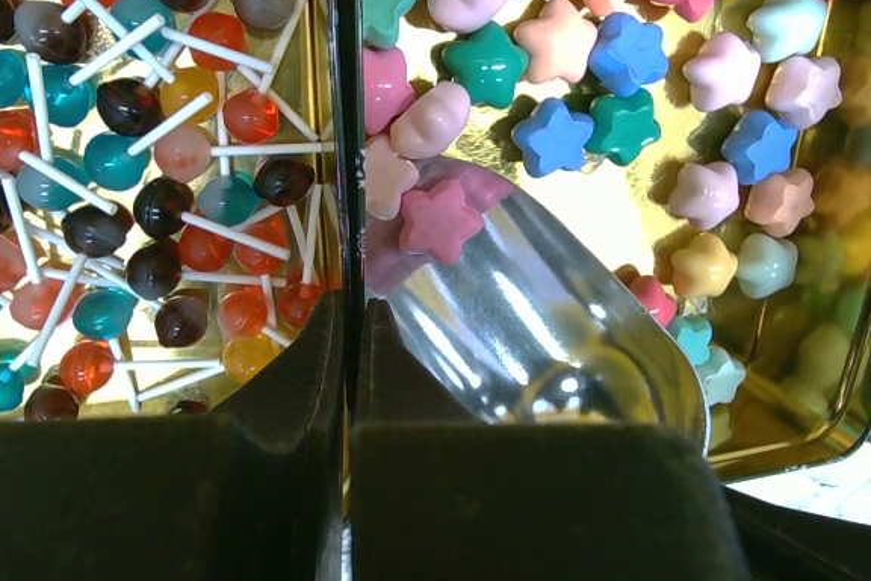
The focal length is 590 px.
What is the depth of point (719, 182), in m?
0.194
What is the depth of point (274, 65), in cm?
15.2
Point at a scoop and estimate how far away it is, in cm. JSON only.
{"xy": [526, 327], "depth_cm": 17.1}
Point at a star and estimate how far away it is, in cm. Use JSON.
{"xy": [554, 135], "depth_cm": 17.3}
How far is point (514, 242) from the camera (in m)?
0.173
